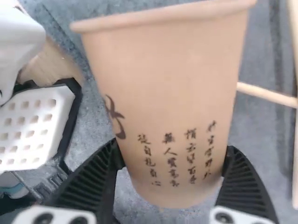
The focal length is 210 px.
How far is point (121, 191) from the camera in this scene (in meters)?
0.165

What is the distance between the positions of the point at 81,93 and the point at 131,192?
8.4 centimetres

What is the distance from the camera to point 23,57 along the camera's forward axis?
0.106 meters

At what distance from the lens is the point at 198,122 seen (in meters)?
0.079

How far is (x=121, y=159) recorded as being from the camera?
0.113 meters

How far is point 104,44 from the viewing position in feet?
0.218

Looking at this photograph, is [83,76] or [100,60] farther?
[83,76]

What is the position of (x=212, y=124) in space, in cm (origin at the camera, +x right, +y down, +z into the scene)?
(2.3, 0.5, 8.3)

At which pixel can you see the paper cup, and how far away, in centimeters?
[172,107], 7.4 centimeters

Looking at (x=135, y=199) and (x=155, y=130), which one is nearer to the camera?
(x=155, y=130)

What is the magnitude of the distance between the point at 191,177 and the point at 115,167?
0.039 metres

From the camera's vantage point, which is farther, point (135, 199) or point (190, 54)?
point (135, 199)

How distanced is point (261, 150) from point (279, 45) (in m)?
0.070

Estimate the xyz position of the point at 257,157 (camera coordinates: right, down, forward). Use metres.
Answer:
(0.074, 0.032, 0.150)

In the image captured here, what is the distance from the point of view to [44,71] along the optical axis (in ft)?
0.463

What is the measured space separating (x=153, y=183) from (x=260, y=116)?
3.42 inches

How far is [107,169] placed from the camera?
0.333ft

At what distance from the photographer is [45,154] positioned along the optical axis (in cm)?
13.8
